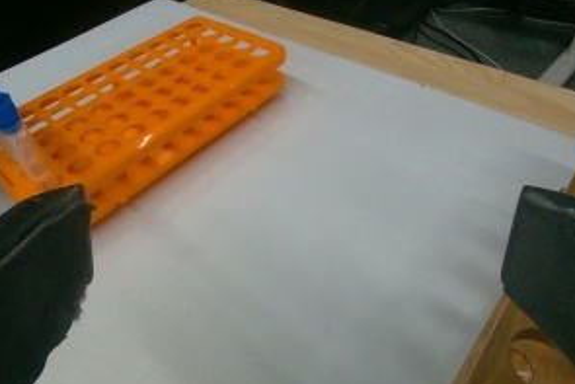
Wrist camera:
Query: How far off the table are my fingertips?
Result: 147 mm
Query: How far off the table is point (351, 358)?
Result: 0 mm
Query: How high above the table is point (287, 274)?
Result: 0 mm
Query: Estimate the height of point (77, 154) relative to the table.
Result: 48 mm
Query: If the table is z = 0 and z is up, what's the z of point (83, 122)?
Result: 44 mm
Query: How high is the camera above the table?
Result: 231 mm
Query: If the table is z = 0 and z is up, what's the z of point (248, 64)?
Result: 43 mm
